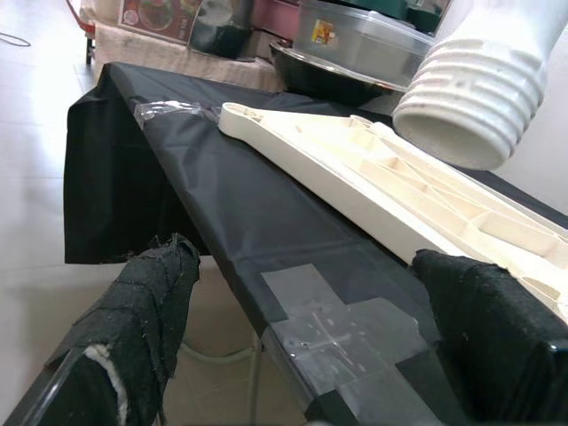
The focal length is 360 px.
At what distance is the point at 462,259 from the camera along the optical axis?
3.45 inches

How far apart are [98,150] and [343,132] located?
453 mm

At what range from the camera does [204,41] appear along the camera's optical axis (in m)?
0.942

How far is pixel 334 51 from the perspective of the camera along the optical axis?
2.854ft

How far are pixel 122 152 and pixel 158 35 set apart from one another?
40.4cm

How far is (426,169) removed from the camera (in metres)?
0.564

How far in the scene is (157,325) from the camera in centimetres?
7.3

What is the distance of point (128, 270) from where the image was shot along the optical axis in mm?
81

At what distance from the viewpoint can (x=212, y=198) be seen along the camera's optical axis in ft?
1.153

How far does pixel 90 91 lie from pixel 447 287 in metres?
0.730

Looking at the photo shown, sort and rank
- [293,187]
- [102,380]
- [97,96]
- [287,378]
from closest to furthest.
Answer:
1. [102,380]
2. [287,378]
3. [293,187]
4. [97,96]

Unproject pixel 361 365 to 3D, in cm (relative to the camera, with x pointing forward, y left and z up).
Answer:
(22.4, -4.6, -9.2)

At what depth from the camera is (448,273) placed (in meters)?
0.089

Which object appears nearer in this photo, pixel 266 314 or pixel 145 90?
pixel 266 314

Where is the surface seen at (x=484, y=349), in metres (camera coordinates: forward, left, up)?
(0.073, -0.040, -0.027)

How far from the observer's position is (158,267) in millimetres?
80

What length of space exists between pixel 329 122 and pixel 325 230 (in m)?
0.265

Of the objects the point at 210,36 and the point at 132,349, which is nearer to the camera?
the point at 132,349

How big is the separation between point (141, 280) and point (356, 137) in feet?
1.810

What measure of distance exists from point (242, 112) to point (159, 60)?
1.871ft

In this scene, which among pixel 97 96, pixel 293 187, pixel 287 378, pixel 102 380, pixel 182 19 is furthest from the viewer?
pixel 182 19

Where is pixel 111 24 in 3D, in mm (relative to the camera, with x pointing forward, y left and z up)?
(853, 413, 450)

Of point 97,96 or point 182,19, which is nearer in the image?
point 97,96
